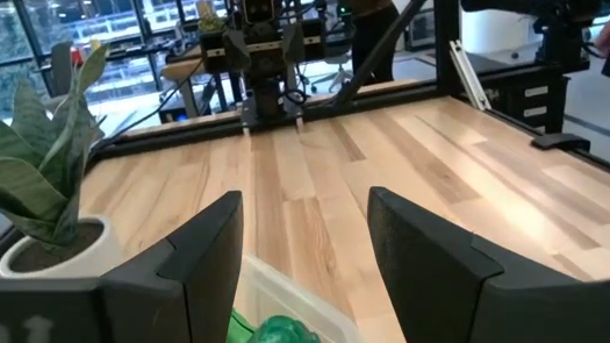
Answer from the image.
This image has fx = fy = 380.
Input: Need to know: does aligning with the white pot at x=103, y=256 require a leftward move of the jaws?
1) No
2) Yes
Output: 2
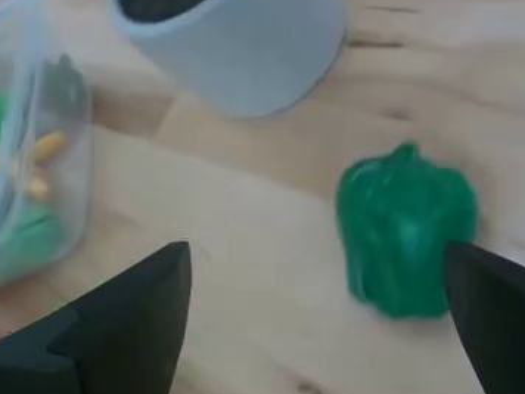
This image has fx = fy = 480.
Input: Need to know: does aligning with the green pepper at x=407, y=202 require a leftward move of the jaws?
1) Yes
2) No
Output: 2
